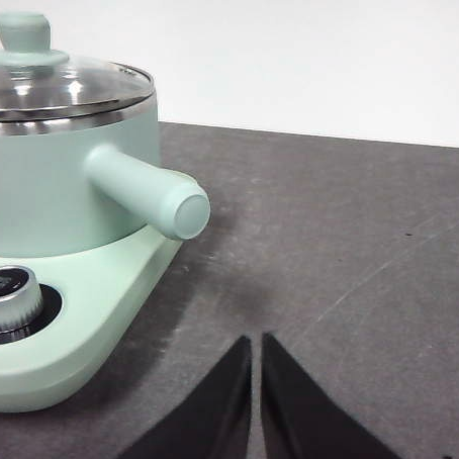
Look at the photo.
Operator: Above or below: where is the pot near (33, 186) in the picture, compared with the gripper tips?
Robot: above
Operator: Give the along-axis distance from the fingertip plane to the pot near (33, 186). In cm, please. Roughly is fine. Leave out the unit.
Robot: 16
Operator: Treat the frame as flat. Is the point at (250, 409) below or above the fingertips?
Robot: below
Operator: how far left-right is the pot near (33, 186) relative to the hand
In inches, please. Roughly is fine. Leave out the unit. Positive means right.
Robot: -5
